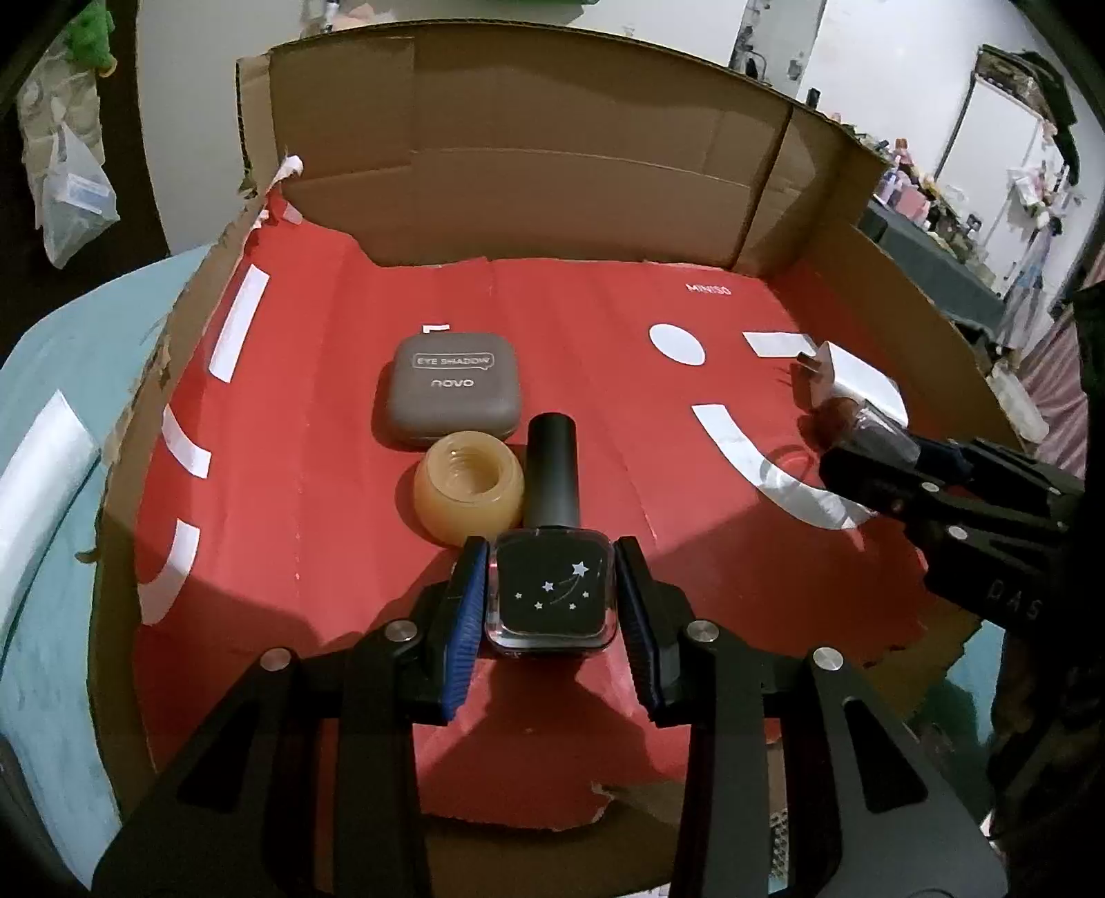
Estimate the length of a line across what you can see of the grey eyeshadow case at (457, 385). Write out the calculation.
Physical span: about 4.7 cm
Edge pixels: (389, 391), (518, 381)
Span in the image = sqrt((518 - 389)^2 + (391 - 381)^2) = 129 px
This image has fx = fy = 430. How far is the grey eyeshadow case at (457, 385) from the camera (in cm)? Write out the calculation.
Depth = focal length * physical span / span in the image = 430 * 4.7 / 129 = 15.7 cm
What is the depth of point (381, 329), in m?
0.180
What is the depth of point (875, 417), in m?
0.141
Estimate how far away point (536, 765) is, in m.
0.092
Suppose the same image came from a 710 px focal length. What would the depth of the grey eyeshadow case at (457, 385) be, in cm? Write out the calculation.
Depth = focal length * physical span / span in the image = 710 * 4.7 / 129 = 25.9 cm
